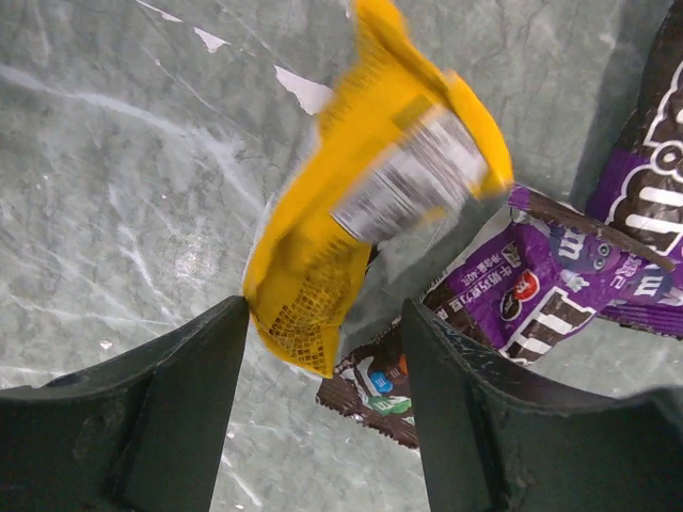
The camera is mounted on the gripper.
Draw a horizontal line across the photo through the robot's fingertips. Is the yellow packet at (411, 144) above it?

Yes.

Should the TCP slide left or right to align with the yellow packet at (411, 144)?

Right.

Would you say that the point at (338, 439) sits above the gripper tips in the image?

No.

